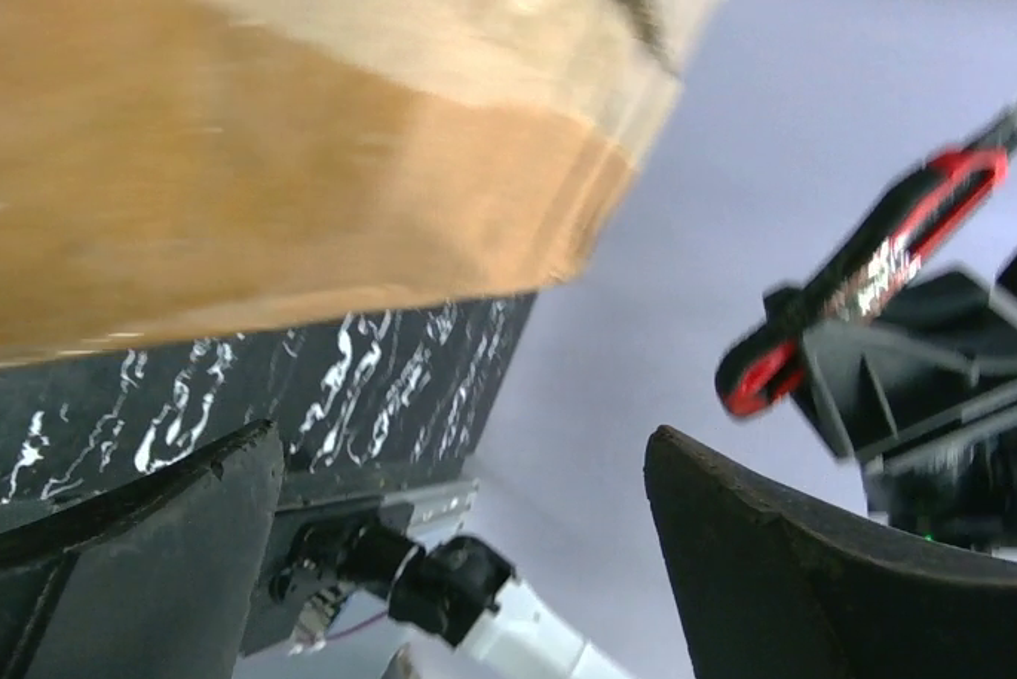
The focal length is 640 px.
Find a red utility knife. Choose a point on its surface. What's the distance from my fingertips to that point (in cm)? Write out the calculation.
Where the fingertips would meet: at (460, 439), depth ≈ 14.9 cm
Red utility knife: at (934, 196), depth ≈ 24.0 cm
Ahead = object depth - fingertip depth = 24.0 - 14.9 = 9.1 cm
Right of the fingertips ≈ 17.8 cm
Down from the fingertips ≈ -8.1 cm
Distance = sqrt(ahead^2 + right^2 + down^2) = sqrt(9.1^2 + 17.8^2 + (-8.1)^2) = 21.6 cm
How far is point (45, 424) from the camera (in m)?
0.289
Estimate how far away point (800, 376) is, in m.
0.286
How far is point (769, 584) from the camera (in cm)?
8.7
